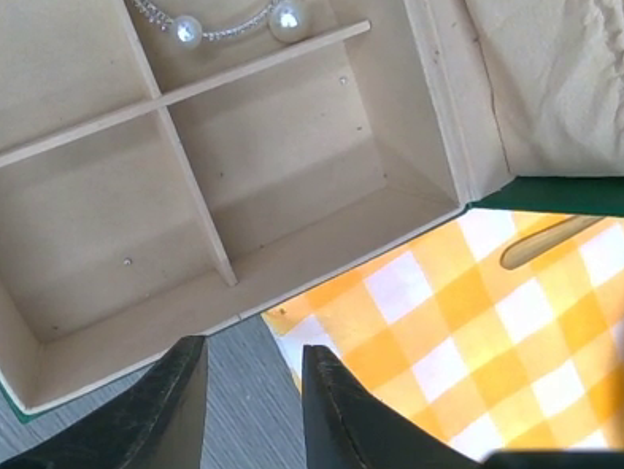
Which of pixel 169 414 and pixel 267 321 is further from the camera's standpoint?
pixel 267 321

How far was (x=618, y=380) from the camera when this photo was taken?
1.120 feet

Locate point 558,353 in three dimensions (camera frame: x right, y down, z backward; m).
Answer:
(0.126, 0.062, -0.325)

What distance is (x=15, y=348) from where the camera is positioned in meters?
0.200

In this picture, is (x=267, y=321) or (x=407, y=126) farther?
(x=267, y=321)

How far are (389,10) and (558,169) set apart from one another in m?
0.076

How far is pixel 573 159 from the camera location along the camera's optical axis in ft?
0.672

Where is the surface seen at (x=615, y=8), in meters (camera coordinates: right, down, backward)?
(0.080, -0.059, -0.175)

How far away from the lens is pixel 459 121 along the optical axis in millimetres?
216

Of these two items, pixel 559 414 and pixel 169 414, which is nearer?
pixel 169 414

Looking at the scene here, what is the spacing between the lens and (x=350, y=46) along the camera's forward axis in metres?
0.248

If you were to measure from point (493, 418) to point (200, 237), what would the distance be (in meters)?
0.181

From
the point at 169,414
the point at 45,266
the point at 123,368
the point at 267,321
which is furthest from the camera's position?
the point at 267,321

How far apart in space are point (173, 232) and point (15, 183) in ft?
0.201

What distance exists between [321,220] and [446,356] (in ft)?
0.322

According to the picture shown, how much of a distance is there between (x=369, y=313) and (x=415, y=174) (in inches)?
2.83

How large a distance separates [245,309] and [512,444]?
19.6 cm

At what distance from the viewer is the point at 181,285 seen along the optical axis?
0.813 feet

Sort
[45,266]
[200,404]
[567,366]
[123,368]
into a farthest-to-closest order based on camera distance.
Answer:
1. [567,366]
2. [45,266]
3. [123,368]
4. [200,404]

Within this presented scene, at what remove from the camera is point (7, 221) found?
0.222m

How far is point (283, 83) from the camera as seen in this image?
0.247 meters

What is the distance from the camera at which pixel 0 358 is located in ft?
0.600

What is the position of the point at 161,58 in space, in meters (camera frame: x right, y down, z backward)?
(-0.056, -0.065, -0.230)
